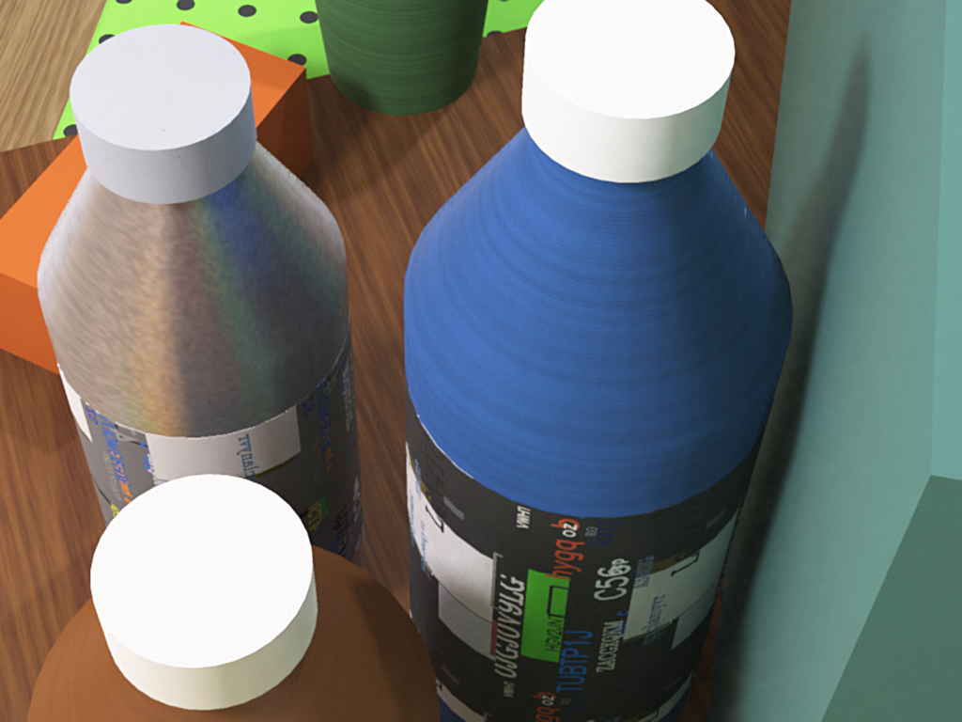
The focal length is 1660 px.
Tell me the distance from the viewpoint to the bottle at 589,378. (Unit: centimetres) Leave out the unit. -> 25.9
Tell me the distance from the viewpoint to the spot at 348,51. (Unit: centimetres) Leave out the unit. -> 47.5
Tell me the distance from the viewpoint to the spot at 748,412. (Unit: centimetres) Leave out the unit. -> 27.2
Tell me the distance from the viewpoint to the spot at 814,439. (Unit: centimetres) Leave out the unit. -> 25.8
